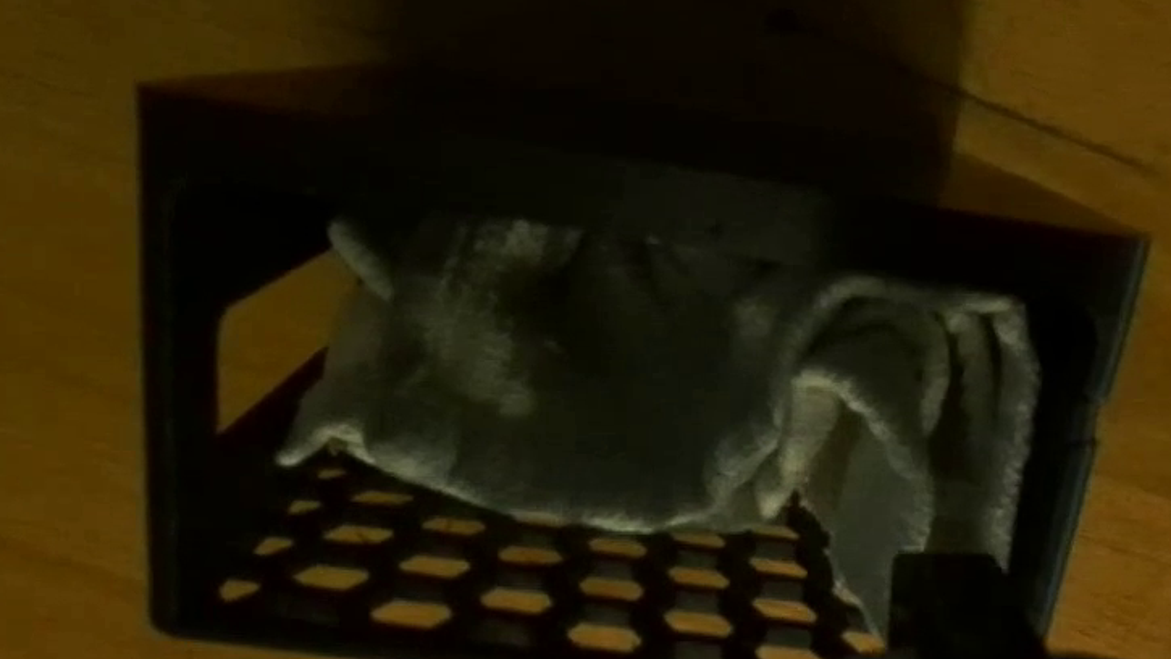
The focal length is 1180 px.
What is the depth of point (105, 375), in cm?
30.0
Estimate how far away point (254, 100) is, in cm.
16.0
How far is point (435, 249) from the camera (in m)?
0.20
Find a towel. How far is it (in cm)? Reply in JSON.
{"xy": [611, 380], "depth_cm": 21.2}
